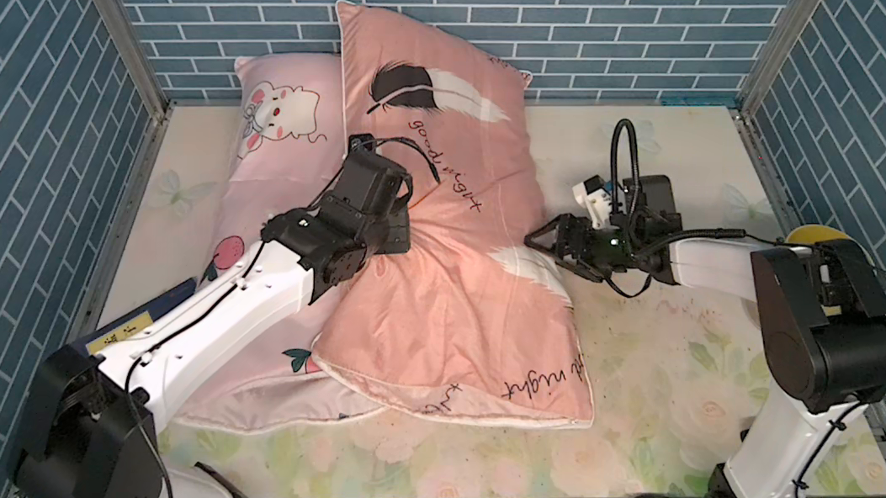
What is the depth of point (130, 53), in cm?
114.7
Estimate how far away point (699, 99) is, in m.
1.275
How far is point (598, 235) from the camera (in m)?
0.882
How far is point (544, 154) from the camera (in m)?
1.146
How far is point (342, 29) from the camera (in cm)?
103.8
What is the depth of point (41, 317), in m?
0.901
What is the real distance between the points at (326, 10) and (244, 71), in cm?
20.8
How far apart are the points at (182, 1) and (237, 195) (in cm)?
37.8
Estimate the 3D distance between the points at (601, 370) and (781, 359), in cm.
39.1
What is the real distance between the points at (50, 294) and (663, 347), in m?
0.915
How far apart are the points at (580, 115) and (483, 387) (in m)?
0.587
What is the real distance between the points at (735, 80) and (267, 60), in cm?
92.1
